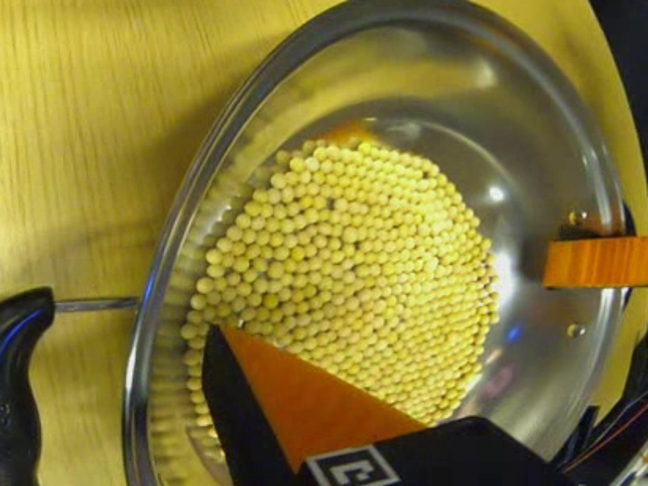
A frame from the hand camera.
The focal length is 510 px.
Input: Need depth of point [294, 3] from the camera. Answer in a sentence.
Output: From the viewpoint of this photo, point [294, 3] is 22.4 cm away.
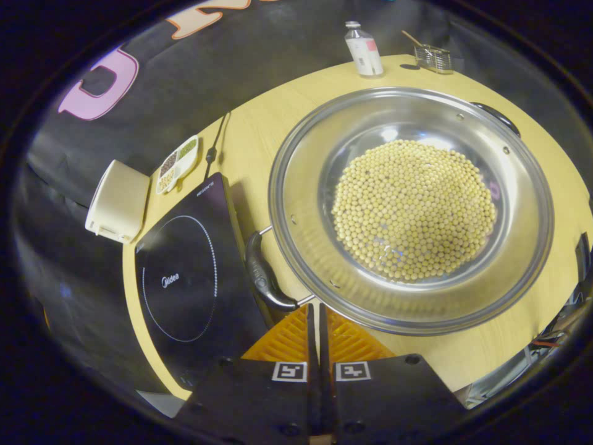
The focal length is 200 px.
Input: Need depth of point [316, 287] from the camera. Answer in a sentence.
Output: From the viewpoint of this photo, point [316, 287] is 14.7 cm away.
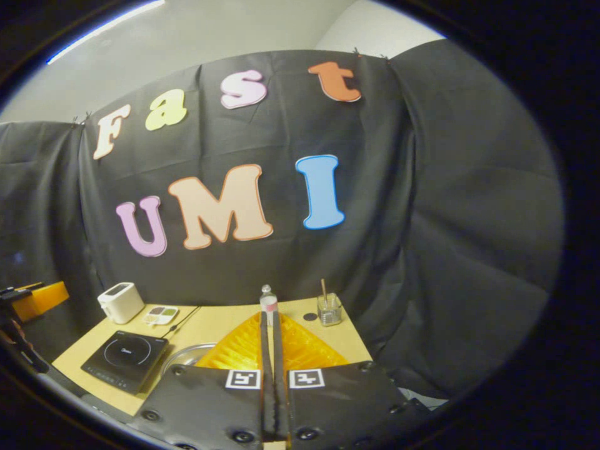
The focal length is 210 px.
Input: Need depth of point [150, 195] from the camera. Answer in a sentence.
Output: From the viewpoint of this photo, point [150, 195] is 63.9 cm away.
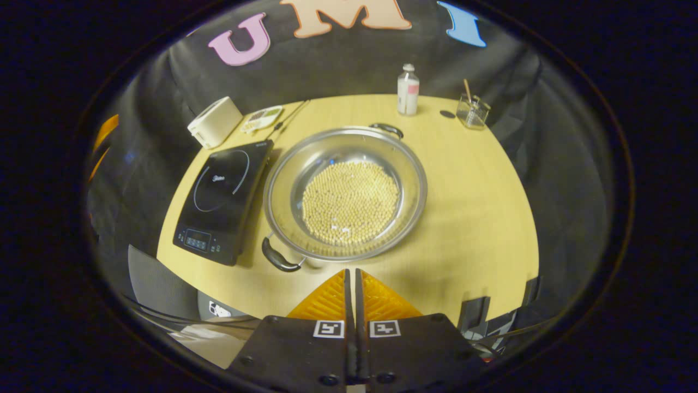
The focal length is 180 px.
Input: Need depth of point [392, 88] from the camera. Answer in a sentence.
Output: From the viewpoint of this photo, point [392, 88] is 51.0 cm away.
